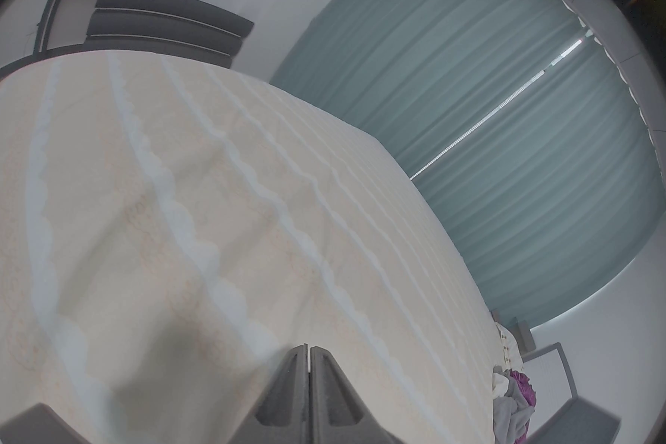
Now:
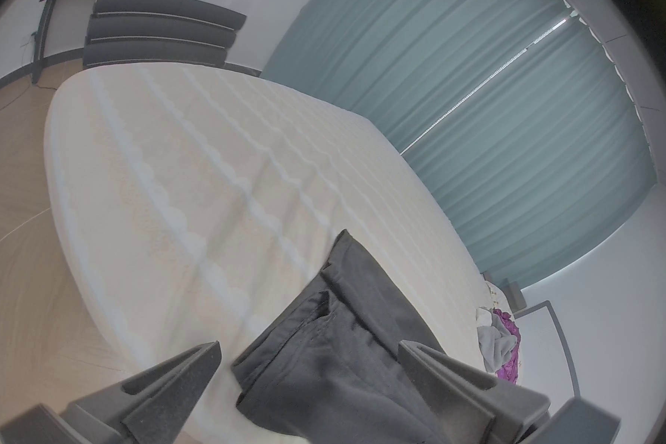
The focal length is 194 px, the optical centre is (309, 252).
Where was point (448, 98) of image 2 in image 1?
[463, 121]
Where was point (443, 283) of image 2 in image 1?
[465, 364]
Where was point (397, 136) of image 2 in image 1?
[407, 159]
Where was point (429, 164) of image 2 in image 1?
[440, 192]
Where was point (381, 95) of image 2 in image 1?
[391, 115]
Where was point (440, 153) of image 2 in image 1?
[453, 179]
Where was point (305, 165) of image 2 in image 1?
[252, 202]
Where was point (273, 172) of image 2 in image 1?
[149, 230]
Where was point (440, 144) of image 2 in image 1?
[454, 170]
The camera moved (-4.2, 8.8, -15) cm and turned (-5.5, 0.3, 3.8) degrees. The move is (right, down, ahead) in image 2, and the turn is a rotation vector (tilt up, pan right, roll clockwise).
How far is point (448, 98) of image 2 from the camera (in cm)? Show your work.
In image 1: (463, 121)
Lens distortion: too large to triangulate
Depth by eye ≈ 103.4 cm
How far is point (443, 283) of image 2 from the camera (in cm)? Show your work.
In image 1: (465, 364)
Lens distortion: too large to triangulate
Depth by eye ≈ 45.1 cm
